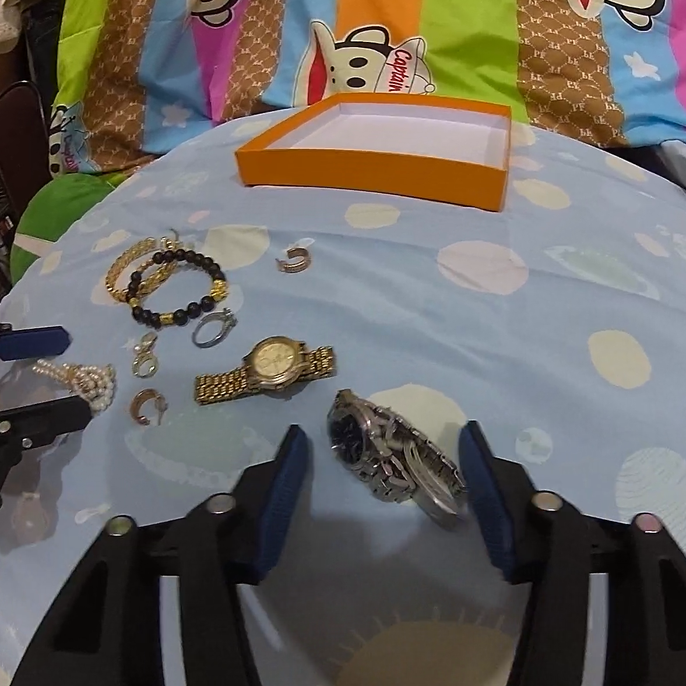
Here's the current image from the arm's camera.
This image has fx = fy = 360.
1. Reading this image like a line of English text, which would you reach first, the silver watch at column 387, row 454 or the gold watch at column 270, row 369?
the gold watch
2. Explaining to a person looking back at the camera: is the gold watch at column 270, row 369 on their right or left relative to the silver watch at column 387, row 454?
right
